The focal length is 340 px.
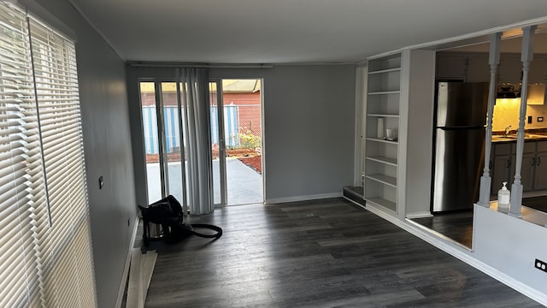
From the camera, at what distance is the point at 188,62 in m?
5.20

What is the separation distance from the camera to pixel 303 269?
3537 mm

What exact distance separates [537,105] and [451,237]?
3407 mm

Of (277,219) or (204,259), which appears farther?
(277,219)

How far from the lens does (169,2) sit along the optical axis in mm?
2160

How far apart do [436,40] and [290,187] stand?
3.27 meters

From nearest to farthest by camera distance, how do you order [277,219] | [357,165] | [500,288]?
1. [500,288]
2. [277,219]
3. [357,165]

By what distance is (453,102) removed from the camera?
4781 mm

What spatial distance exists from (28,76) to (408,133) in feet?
13.7

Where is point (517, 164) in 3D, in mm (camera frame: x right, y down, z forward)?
(2260, 99, 3193)

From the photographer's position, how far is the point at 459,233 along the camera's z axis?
14.0ft

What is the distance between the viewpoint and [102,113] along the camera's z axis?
288 cm

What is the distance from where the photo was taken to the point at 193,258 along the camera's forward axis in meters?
3.87

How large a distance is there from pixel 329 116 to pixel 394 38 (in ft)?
8.01

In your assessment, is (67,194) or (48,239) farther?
(67,194)

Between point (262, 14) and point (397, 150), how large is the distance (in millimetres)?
3106

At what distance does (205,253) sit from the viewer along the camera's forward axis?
3986mm

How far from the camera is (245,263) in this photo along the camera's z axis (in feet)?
12.1

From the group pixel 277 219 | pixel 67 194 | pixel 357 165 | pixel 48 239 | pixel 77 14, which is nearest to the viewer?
pixel 48 239

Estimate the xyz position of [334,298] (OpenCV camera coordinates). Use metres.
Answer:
(0.54, 1.26, 3.02)

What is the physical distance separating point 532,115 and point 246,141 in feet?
17.7

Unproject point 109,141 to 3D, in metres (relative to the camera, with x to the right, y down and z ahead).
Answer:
(-1.51, -0.11, 3.18)

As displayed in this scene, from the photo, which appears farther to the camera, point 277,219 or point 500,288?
point 277,219
